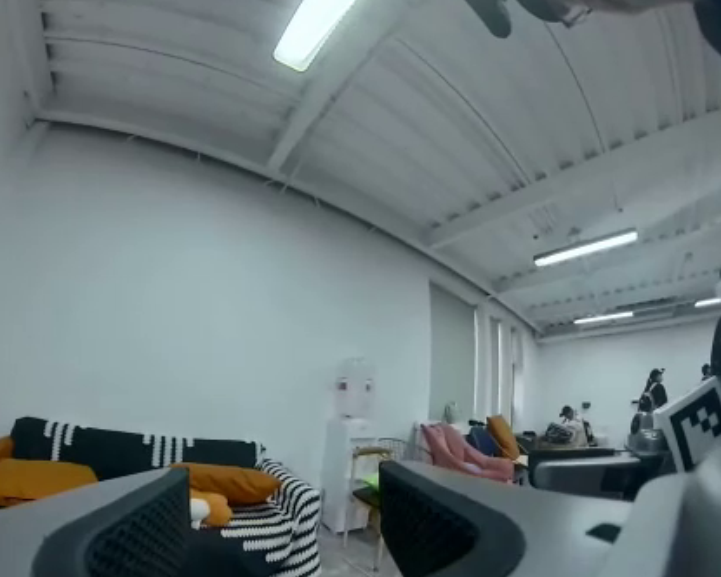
Question: Is pixel x=277, y=320 at a shallower depth than pixel x=223, y=546?
Answer: No

Question: What is the depth value of pixel x=398, y=468 (metres)?
Answer: Approximately 0.08 meters.

Question: What's the additional depth of pixel x=496, y=299 compared with pixel x=65, y=504 (metres)?
Answer: Roughly 4.63 meters.

Question: How far is pixel x=181, y=327 from where the picture was taken (metres)?
Answer: Pixel x=181, y=327 sits about 1.34 meters away.

